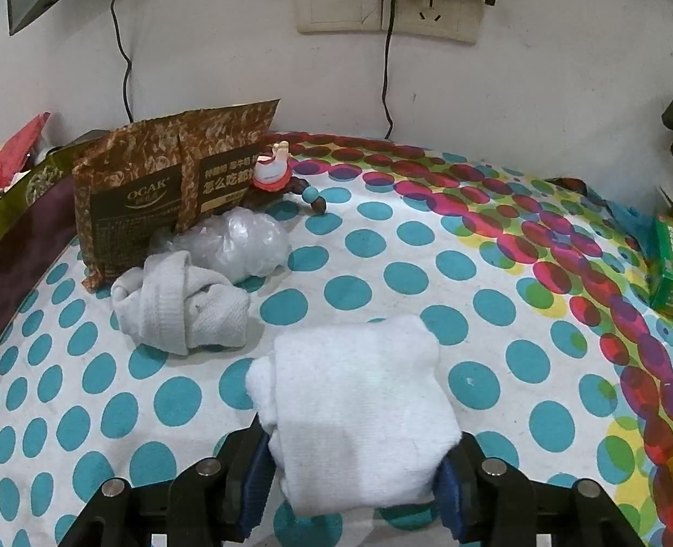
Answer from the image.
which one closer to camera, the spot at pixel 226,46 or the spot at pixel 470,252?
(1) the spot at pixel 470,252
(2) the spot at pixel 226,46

1

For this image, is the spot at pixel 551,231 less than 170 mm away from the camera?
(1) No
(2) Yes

1

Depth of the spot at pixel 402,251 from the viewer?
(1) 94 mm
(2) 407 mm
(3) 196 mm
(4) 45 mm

3

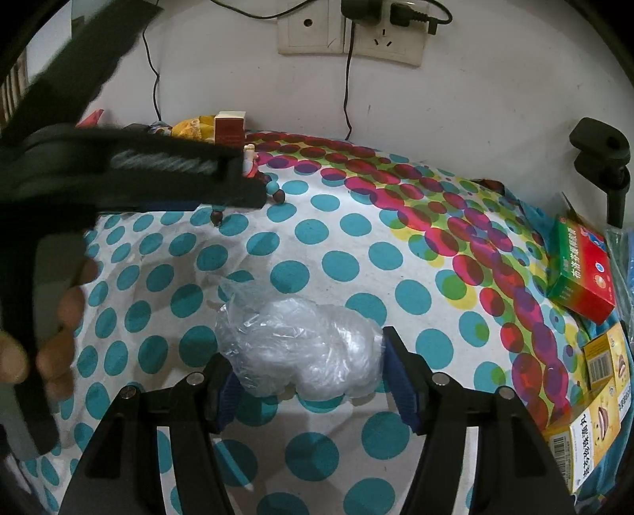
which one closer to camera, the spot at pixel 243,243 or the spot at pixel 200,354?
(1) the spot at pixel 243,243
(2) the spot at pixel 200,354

2

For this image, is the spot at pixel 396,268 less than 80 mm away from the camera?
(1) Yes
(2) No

2

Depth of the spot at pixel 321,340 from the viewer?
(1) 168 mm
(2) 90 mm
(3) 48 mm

2

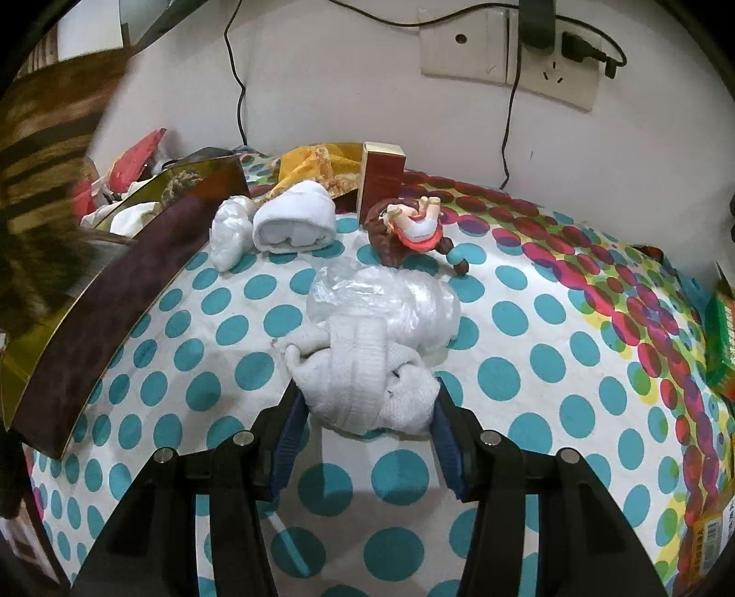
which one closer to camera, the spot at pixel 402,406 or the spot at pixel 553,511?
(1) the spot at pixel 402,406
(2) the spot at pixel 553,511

2

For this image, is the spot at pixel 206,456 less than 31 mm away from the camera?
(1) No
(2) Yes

1

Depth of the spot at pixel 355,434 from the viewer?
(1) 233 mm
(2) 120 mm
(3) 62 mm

2

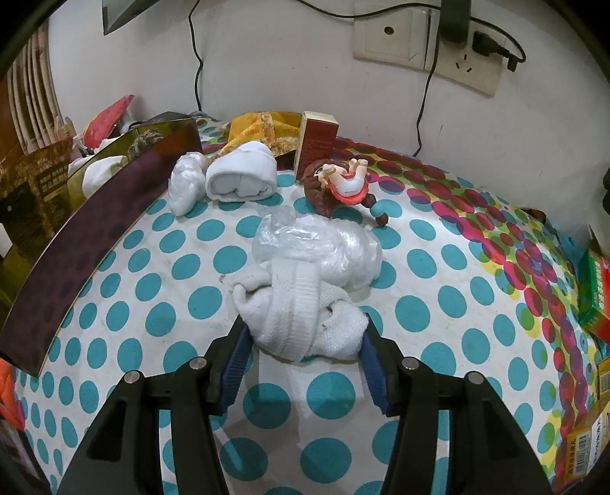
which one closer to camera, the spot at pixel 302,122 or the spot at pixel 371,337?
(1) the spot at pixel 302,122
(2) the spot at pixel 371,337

2

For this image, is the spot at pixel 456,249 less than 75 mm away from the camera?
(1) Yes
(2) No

2

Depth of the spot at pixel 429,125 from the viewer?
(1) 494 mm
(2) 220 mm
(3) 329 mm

2

